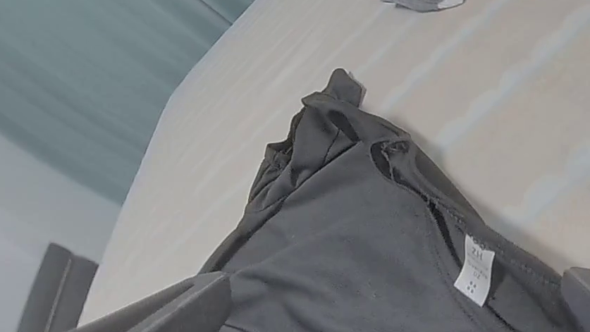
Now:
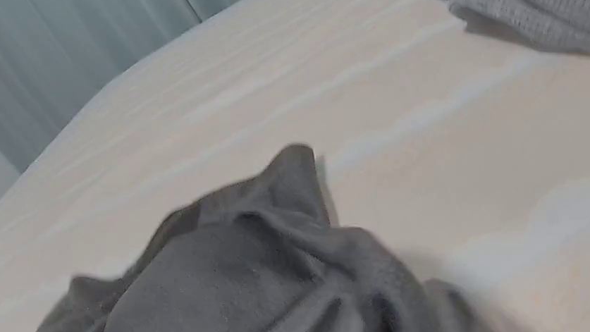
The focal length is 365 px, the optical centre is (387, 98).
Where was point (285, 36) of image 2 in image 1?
[308, 26]
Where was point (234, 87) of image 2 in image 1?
[288, 66]
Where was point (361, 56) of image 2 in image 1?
[351, 31]
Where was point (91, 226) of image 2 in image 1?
[234, 163]
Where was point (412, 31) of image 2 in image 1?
[373, 11]
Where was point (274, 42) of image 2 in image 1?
[302, 32]
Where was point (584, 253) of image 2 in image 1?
[418, 85]
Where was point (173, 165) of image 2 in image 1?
[272, 115]
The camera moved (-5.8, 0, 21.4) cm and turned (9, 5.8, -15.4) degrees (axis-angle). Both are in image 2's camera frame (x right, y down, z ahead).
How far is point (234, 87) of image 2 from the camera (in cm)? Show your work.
Match in image 1: (288, 66)
Lens distortion: too large to triangulate
Estimated depth ~ 31.1 cm
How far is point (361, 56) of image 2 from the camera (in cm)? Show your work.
Match in image 1: (351, 31)
Lens distortion: small
Without the rotation = (351, 31) rotated by (-9, -5.8, 15.4) degrees = (326, 76)
Shift in x = 326 - 361 = -35 px
Pixels from centre = 326 - 387 = -61 px
Depth = (focal length * move right - pixels from centre * move ahead) / shift = (365 * (-5.8) - (-61) * 21.4) / (-35) = (-2117 - (-1305.4)) / (-35) = -811.6 / (-35) = 23.2 cm
